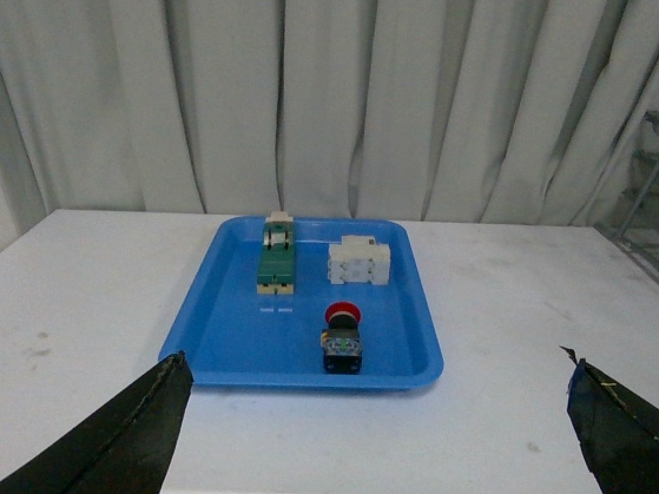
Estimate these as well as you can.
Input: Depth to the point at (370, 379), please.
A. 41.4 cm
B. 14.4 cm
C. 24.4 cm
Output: A
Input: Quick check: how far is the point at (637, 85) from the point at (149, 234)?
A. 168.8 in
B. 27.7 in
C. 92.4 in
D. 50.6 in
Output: B
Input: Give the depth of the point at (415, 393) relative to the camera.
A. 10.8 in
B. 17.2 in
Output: B
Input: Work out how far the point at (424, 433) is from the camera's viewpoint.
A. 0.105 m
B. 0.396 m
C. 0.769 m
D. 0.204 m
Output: B
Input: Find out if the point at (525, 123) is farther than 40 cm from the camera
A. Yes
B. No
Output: A
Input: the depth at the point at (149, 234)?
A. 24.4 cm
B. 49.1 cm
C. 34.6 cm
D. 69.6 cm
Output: D
